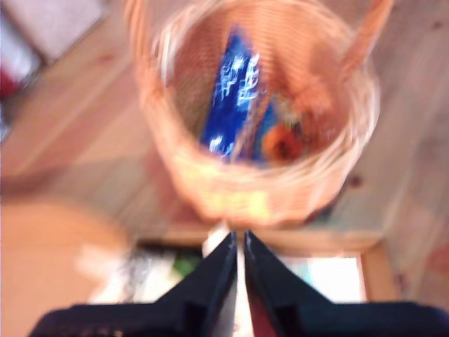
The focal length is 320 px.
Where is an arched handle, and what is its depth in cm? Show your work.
Location: (358, 54)
Opposite edges: (357, 34), (375, 42)
Apparent span = √((375 − 357)² + (42 − 34)²) = 20 px
Real span ≈ 1.4 cm
Distance from the camera = focal length × real span / apparent span = 320 × 1.4 / 20 = 22.4 cm
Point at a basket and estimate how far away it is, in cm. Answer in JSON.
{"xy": [303, 42], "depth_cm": 31.2}
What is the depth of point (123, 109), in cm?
39.9
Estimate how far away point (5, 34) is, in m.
0.382
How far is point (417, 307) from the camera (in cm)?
5.6
